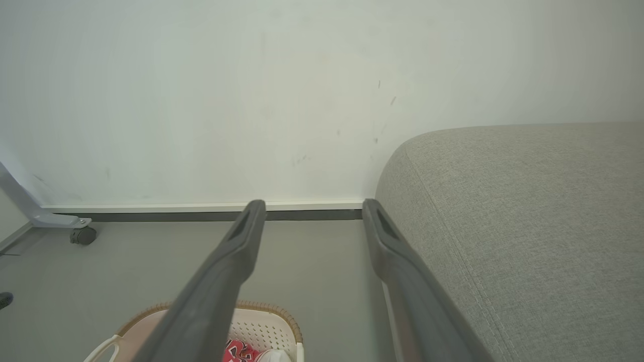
> How far away does pixel <500, 241> sit from the point where this was shot? Use centimetres. Leave out the unit.
21.6
> How far away does pixel <193, 214> sit from the point where this was shot? Use centimetres. Leave out the unit.
74.0
> How far away does pixel <526, 211> sit from the point where this was shot? Use centimetres. Leave out the unit.
22.9
> How far away does pixel <258, 291> sit from the point where this was shot? Use centimetres. Leave out the unit.
56.5
> How far away does pixel <311, 30> sit from the point where this was shot? Use centimetres. Leave out the unit.
45.4
> How far away does pixel <538, 252> sit from the point where this was shot? Use centimetres. Leave out the unit.
19.6
